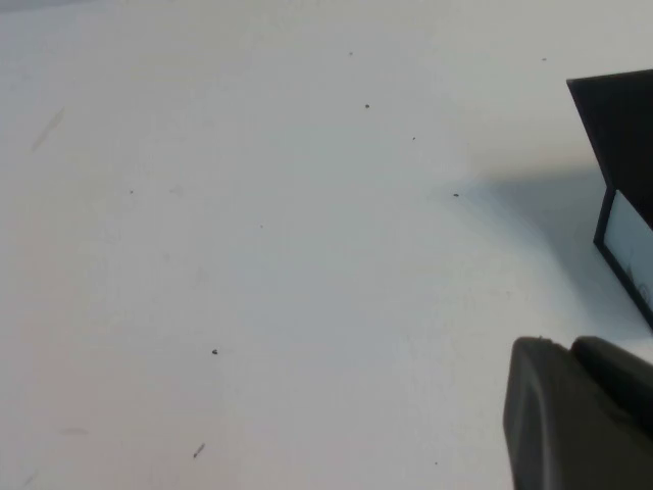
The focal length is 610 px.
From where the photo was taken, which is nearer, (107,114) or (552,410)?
(552,410)

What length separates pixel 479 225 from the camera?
0.327 m

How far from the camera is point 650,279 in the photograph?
259 mm

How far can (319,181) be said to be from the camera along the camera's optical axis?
0.376 meters

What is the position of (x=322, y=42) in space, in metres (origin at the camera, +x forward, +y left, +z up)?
(0.516, 0.000, 0.176)

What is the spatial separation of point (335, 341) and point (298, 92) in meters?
0.239

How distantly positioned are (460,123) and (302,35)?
0.200 meters

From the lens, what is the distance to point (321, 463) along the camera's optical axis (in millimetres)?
241

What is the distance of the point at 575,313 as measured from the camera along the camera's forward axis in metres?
0.275

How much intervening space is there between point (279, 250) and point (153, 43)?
0.323m

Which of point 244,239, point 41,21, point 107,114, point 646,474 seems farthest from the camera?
point 41,21

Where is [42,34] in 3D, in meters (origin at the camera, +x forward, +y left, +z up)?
(0.620, 0.280, 0.219)

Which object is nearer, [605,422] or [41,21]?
[605,422]

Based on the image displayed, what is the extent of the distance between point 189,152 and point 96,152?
7.1 centimetres

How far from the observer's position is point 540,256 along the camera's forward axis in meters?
0.303

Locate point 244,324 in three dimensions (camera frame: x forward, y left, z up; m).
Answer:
(0.300, 0.038, -0.035)

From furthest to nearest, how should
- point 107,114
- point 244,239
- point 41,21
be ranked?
point 41,21 → point 107,114 → point 244,239

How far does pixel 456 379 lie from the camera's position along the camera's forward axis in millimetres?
260

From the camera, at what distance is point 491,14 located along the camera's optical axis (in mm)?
503

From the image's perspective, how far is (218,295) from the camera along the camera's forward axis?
0.317m

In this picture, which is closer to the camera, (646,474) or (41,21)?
(646,474)

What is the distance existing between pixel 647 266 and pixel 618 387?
0.193 m

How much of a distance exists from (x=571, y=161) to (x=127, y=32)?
1.433 ft
